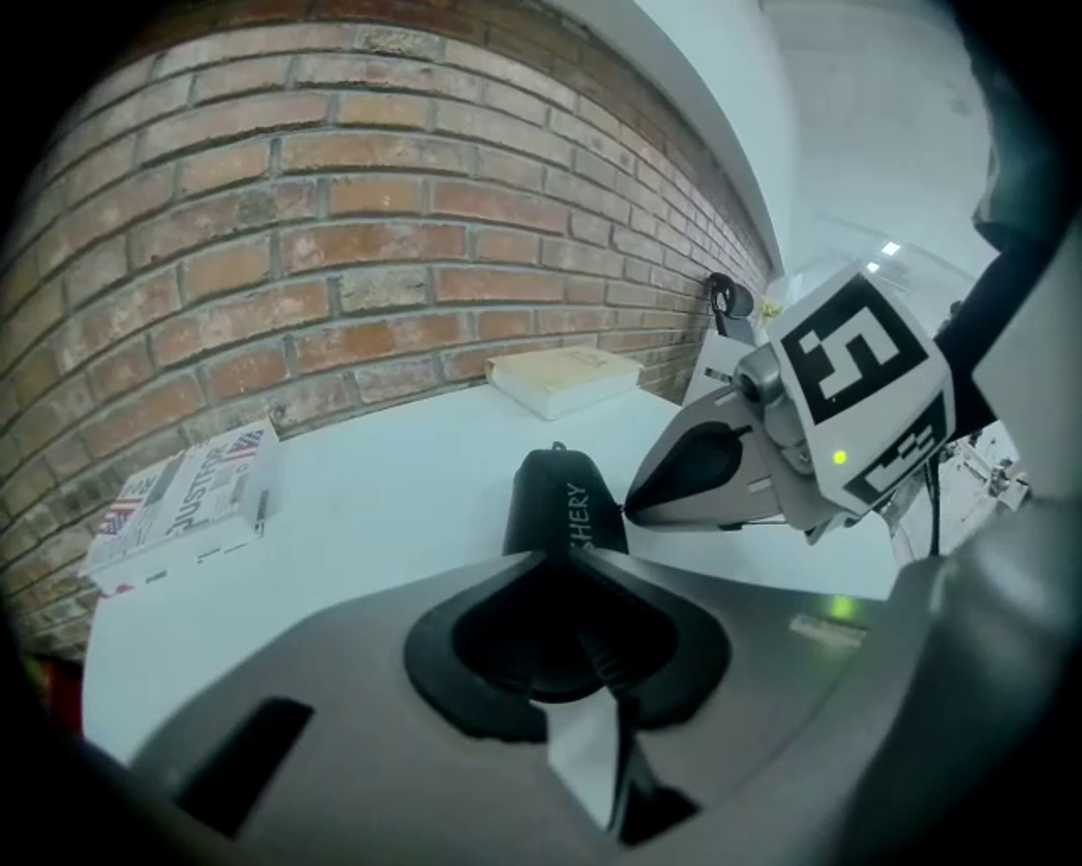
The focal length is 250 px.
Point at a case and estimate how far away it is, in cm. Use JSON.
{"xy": [567, 503], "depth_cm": 14.4}
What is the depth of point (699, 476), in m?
0.166
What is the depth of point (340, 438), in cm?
26.0
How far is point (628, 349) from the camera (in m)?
0.650
